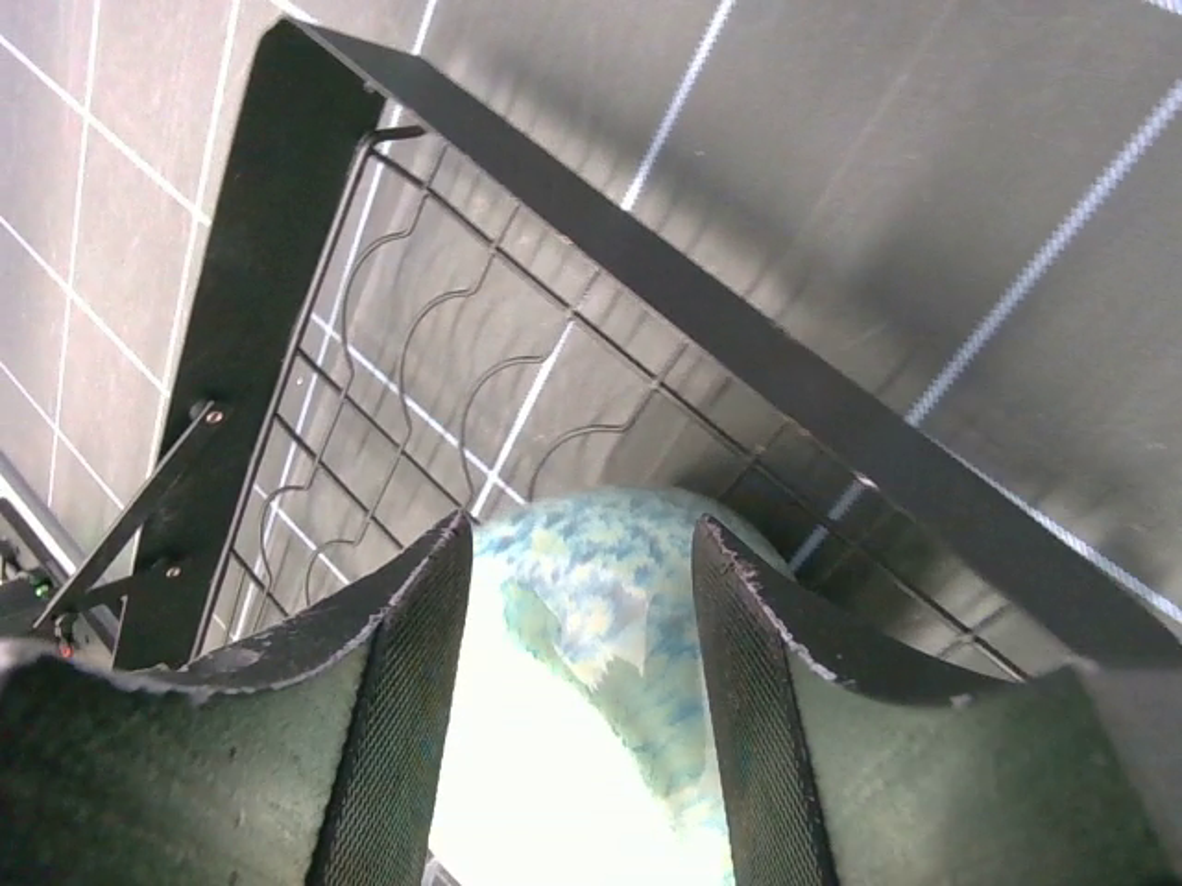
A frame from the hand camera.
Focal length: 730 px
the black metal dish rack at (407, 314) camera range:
11.4 inches.
